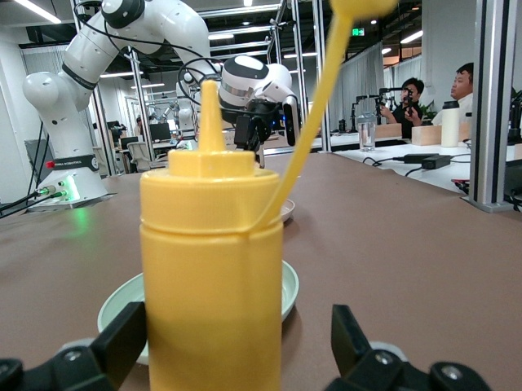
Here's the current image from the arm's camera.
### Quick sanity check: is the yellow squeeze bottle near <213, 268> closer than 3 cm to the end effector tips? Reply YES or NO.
NO

